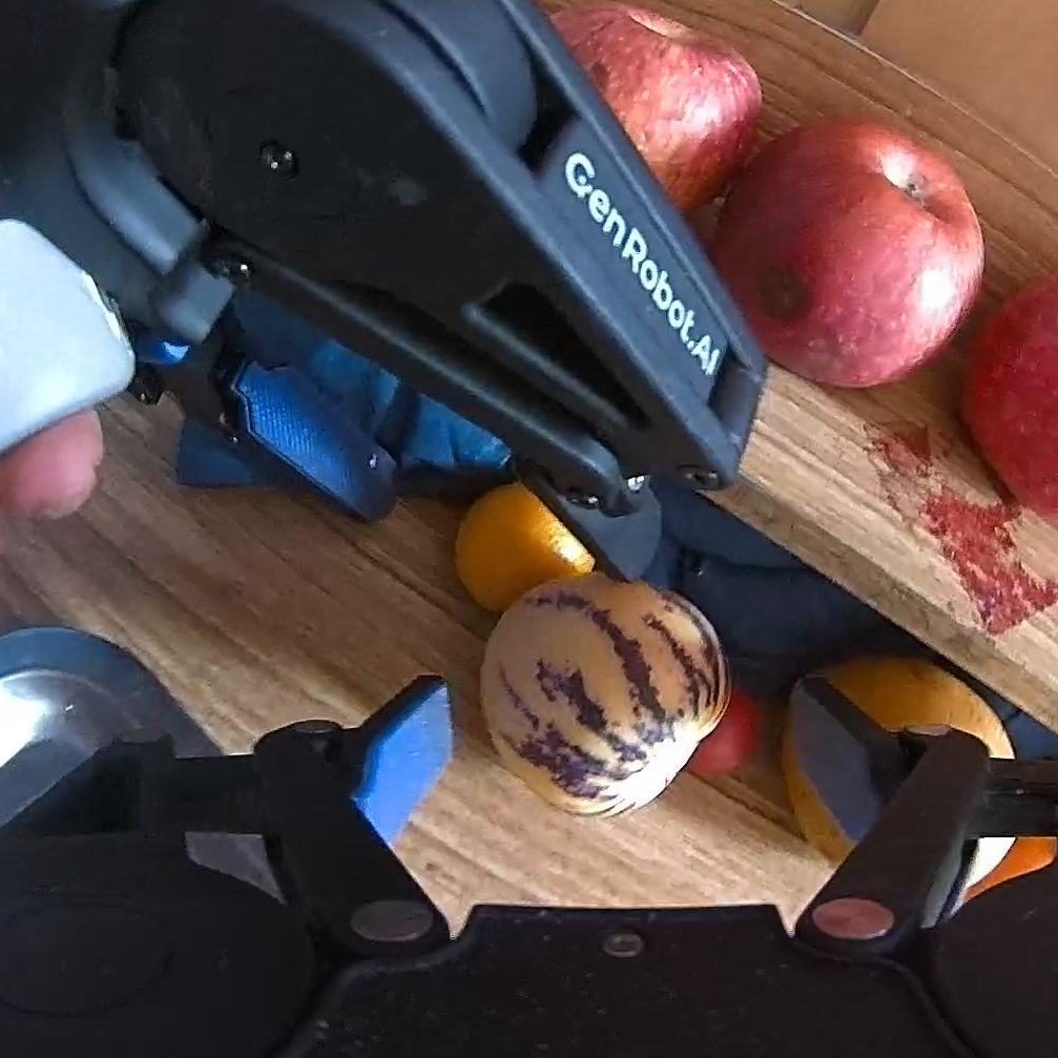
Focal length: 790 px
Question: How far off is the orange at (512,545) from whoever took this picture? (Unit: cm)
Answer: The orange at (512,545) is at a depth of 18.7 cm.

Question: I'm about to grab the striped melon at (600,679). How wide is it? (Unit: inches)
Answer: A grasp on the striped melon at (600,679) requires a jaw opening of about 1.9 in.

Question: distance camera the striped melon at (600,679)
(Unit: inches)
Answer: The distance from the camera to the striped melon at (600,679) is 5.8 in.

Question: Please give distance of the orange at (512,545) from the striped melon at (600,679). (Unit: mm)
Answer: The straight-line distance between the orange at (512,545) and the striped melon at (600,679) is 52 mm.

